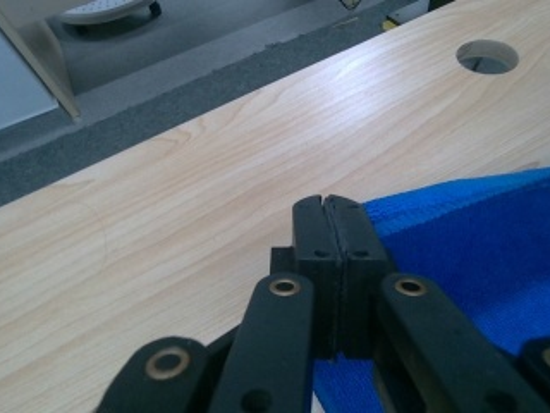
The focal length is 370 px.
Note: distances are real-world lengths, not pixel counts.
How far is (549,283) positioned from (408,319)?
18.2cm

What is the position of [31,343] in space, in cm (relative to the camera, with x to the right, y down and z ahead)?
(-14.3, 8.0, 22.2)

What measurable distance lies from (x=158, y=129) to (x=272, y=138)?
1002 millimetres

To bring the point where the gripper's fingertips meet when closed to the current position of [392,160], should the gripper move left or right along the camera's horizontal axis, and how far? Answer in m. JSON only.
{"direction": "right", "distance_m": 0.070}

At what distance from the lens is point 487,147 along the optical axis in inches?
10.03

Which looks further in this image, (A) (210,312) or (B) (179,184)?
(B) (179,184)

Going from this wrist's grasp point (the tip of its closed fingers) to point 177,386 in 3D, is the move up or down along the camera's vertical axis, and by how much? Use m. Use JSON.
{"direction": "down", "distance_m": 0.018}

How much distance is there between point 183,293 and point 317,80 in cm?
21.0

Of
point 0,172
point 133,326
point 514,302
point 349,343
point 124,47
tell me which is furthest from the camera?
point 124,47

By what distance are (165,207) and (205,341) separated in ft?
0.336

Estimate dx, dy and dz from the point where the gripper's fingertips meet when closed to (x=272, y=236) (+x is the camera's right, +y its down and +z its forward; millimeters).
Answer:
(-15, 12, 127)

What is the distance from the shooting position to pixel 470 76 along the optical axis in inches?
11.77

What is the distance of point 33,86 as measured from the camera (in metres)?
1.166

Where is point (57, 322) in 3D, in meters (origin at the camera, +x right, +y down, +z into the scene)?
(-0.131, 0.070, 0.227)

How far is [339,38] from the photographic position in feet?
4.439

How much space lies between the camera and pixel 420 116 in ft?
0.923

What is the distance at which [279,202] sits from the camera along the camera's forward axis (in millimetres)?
254

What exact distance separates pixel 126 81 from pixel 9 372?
1.343 m

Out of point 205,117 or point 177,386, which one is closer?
point 177,386

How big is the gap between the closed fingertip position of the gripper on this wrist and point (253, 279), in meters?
0.120

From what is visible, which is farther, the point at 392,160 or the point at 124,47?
the point at 124,47

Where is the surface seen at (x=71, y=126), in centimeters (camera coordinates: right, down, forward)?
(-68.6, -27.0, 127.6)

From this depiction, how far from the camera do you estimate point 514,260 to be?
0.194m

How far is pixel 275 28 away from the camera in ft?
4.742

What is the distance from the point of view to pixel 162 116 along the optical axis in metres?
1.241

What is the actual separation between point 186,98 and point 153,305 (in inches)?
45.44

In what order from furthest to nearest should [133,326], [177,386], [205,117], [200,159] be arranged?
[205,117]
[200,159]
[133,326]
[177,386]
